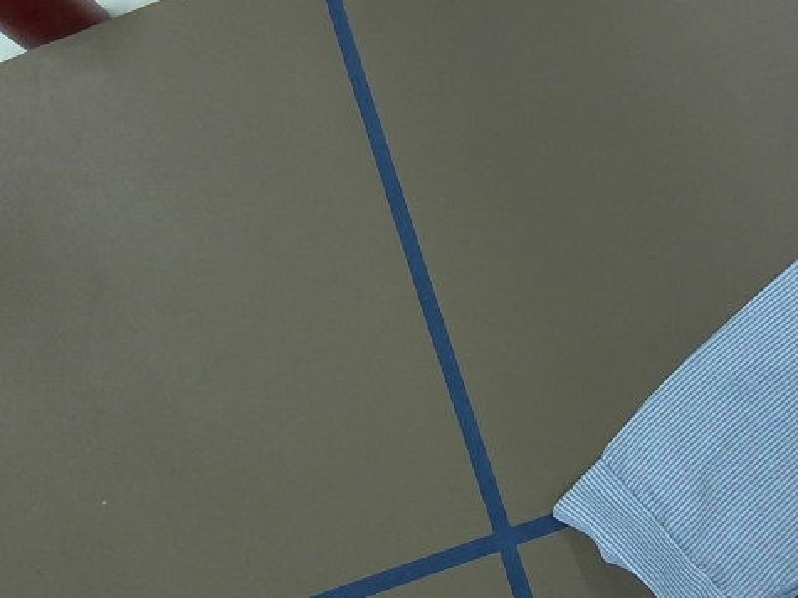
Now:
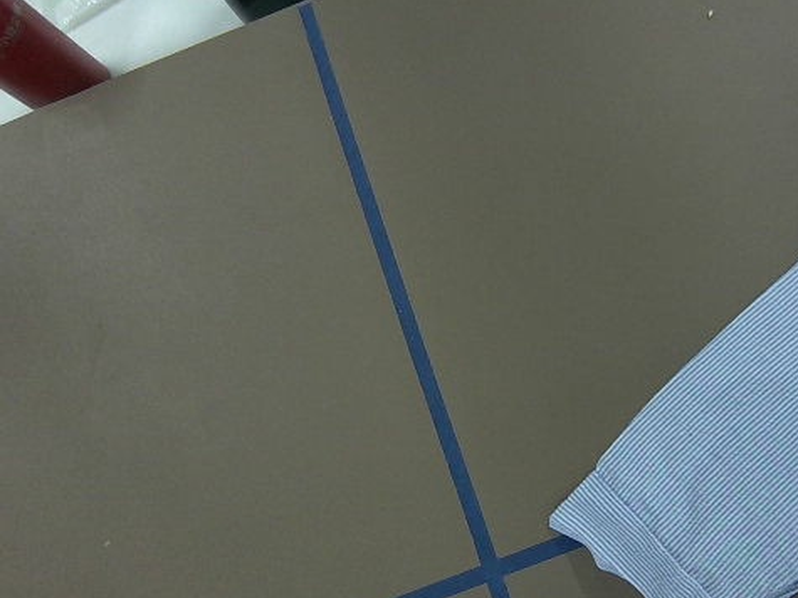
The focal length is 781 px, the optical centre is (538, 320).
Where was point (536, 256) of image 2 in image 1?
[550, 224]
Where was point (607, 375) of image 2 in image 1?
[620, 351]
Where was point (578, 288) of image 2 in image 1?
[593, 259]
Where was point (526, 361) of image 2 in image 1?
[536, 334]
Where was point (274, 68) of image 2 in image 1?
[279, 15]
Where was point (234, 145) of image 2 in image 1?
[235, 95]
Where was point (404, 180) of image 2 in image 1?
[413, 139]
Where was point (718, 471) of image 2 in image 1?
[732, 455]
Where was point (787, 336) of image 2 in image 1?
out of view
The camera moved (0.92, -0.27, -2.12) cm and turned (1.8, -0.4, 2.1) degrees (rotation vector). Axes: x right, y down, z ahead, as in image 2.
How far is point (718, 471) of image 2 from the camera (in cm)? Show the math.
Match in image 1: (732, 455)
Lens distortion: small
With the camera's turn undone = (732, 455) rotated by (-1.8, 0.4, -2.1) degrees = (744, 473)
Shift in x = 744 - 718 = 26 px
Pixels from centre = 744 - 538 = 206 px
Depth = (focal length * move right - pixels from centre * move ahead) / shift = (781 * 0.92 - 206 * (-2.12)) / 26 = (718.52 - (-436.72)) / 26 = 1155.24 / 26 = 44.4 cm
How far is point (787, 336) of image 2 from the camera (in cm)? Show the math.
Match in image 1: out of view, so can't triangulate
Depth by eye: about 45.8 cm
